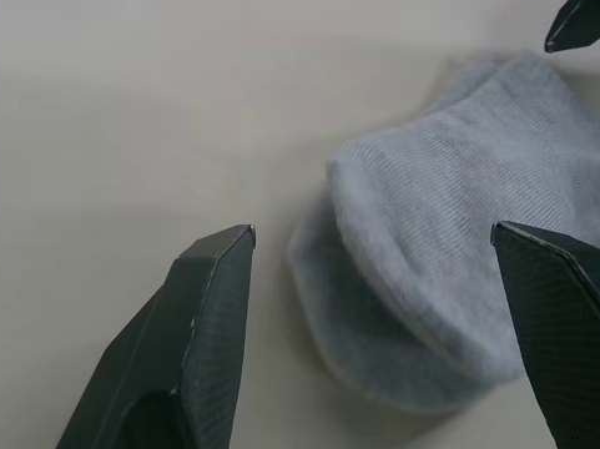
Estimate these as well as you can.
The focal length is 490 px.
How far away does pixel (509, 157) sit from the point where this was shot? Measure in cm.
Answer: The distance from the camera to pixel (509, 157) is 15.4 cm.
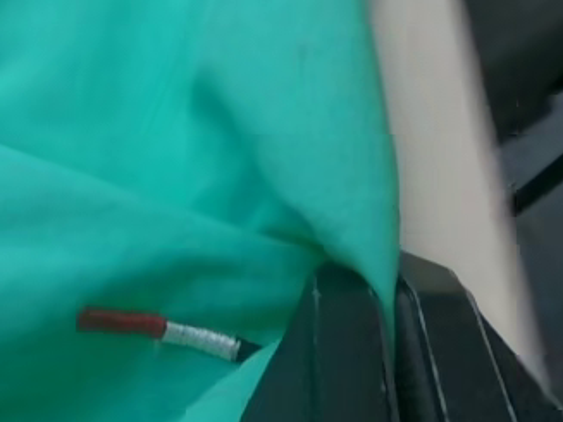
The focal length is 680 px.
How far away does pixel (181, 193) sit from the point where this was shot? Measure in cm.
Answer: The distance from the camera to pixel (181, 193) is 10.3 cm.
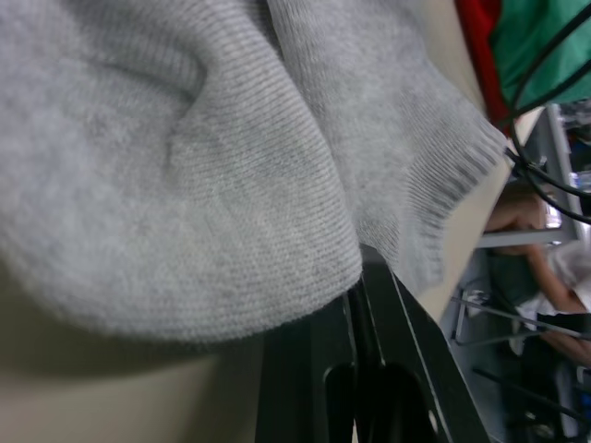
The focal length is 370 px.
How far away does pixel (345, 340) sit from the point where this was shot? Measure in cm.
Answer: The distance from the camera to pixel (345, 340) is 6.0 cm.
